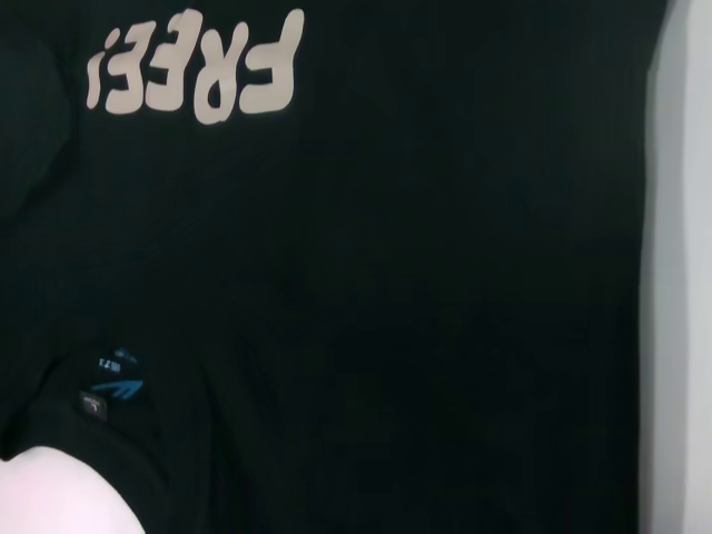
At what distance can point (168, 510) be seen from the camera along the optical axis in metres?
0.294

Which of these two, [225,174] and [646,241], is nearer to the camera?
[646,241]

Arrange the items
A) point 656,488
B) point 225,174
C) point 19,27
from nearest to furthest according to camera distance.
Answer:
1. point 656,488
2. point 225,174
3. point 19,27

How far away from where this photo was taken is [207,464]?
28.6cm

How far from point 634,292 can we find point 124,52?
1.058 ft

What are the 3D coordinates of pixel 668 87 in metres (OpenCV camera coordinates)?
(0.091, -0.054, 0.203)

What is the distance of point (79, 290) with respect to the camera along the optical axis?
37.8 cm

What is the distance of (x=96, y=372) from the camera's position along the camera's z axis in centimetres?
35.0

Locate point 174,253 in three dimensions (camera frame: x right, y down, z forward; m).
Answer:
(-0.093, -0.008, 0.334)

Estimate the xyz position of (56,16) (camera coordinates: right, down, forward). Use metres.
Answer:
(-0.206, -0.169, 0.456)

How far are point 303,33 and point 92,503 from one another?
0.794 feet

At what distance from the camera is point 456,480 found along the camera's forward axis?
8.67 inches

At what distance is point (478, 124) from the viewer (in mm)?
240

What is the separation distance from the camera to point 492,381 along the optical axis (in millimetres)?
219

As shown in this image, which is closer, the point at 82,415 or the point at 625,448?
the point at 625,448

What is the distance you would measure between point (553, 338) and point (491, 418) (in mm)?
33

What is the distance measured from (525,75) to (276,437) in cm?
16.6

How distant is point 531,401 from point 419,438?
0.139 ft

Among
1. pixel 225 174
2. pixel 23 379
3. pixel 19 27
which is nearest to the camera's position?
pixel 225 174

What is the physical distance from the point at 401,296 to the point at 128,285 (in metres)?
0.171

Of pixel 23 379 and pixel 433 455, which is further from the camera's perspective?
pixel 23 379

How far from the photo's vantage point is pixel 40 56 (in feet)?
1.495

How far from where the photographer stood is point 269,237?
29.5cm
